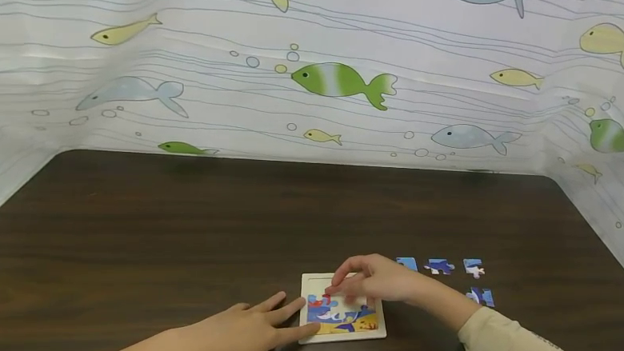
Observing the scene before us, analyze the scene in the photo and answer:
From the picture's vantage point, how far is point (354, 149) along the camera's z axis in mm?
709

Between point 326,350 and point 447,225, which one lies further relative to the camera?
point 447,225

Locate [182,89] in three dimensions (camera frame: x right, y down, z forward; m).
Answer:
(-0.206, -0.156, 0.654)

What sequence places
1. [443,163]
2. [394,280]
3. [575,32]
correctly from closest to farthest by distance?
[394,280] → [575,32] → [443,163]

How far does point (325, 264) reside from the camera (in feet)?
1.894

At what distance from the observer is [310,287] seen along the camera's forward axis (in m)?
0.535

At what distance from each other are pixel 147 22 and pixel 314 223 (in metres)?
0.411

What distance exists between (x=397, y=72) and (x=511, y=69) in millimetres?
186

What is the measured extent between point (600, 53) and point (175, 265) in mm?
768

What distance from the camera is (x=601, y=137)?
57.9 cm

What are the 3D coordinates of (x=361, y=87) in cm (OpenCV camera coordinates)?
(8.3, -16.6, 62.3)

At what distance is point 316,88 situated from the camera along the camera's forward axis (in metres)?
0.632

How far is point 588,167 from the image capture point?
2.121 feet

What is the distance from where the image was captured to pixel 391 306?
50.7 centimetres

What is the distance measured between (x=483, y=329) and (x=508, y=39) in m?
0.458

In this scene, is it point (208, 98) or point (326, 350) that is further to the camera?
point (208, 98)

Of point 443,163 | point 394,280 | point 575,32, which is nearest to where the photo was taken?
point 394,280

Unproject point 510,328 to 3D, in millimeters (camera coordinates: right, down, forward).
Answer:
(207, 180, 362)

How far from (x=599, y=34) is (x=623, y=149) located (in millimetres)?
225

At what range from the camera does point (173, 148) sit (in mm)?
751

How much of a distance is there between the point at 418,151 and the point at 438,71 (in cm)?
18.6

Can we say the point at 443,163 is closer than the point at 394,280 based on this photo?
No

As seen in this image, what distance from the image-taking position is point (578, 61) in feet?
1.782
